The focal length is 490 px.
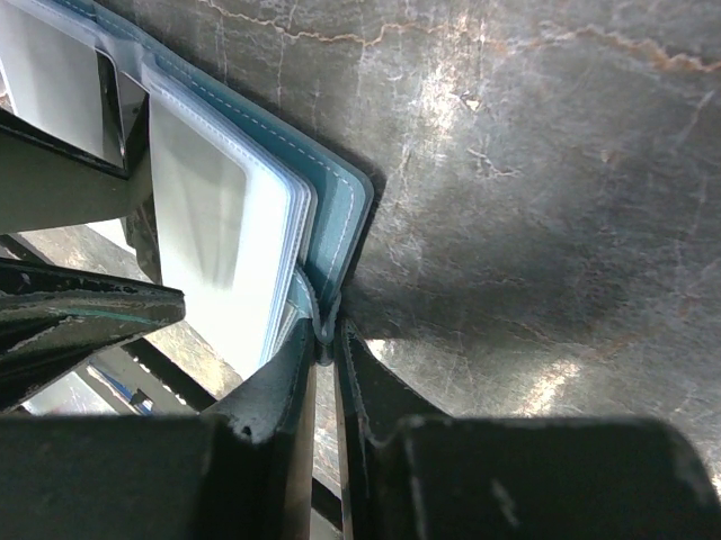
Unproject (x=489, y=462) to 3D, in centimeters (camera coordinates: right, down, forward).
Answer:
(0.8, 1.3, 3.3)

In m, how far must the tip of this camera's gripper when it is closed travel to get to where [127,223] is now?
0.091

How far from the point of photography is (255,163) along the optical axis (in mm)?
116

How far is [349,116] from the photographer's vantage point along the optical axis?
0.110 meters

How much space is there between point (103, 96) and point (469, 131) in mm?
117

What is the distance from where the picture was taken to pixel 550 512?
3.1cm

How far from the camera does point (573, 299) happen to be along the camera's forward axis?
0.335 ft

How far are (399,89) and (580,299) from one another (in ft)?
0.185

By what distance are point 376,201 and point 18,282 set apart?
0.085 meters

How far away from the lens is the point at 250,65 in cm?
11.8

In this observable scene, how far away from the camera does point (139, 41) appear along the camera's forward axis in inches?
5.25

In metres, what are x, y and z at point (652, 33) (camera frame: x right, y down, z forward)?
(0.042, -0.034, 0.072)

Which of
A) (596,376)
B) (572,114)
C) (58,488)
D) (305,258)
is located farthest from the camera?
(305,258)

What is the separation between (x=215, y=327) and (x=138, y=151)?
0.215 feet

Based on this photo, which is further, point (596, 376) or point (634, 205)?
point (596, 376)

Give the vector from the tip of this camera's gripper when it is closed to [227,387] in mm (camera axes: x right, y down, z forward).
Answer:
(-55, 40, 85)

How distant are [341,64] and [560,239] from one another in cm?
5.8

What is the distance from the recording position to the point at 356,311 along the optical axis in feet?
0.474

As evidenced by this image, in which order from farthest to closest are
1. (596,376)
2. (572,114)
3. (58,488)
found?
1. (596,376)
2. (572,114)
3. (58,488)

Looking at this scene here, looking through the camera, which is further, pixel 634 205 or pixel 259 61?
pixel 259 61

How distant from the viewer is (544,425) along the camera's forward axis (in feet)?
0.113

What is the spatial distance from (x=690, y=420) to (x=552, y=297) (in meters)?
0.036

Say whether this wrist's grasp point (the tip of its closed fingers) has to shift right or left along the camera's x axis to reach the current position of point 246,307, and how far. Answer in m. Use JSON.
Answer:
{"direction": "left", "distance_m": 0.025}

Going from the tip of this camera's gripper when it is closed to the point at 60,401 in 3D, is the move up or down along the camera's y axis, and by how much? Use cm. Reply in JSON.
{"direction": "down", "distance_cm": 13.0}

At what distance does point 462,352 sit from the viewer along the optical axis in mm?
128

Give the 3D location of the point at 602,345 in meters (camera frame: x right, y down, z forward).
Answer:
(0.050, 0.016, 0.104)

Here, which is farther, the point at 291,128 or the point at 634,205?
the point at 291,128
